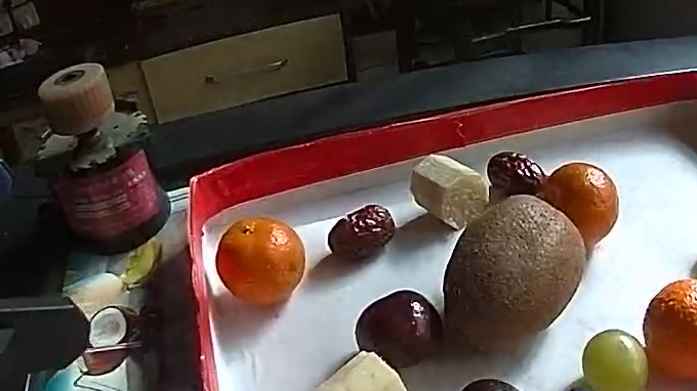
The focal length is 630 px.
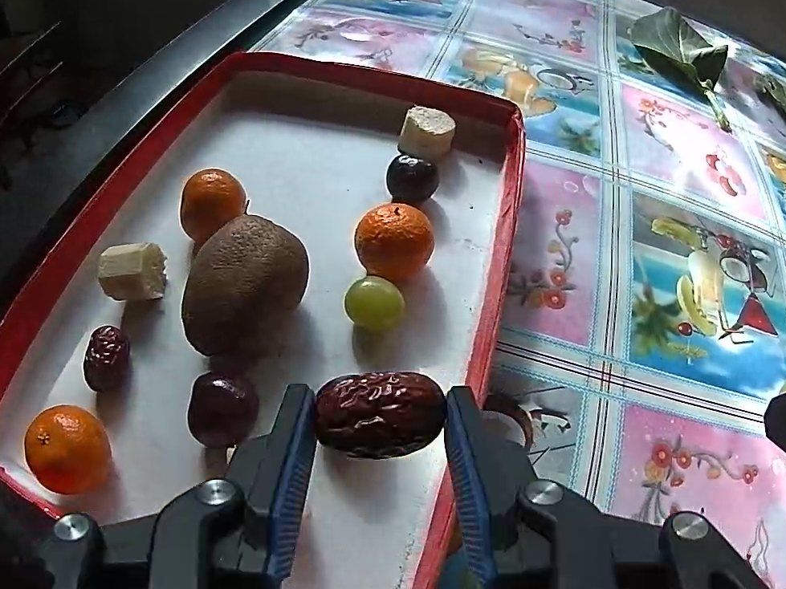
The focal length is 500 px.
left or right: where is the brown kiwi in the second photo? left
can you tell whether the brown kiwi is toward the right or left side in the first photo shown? right
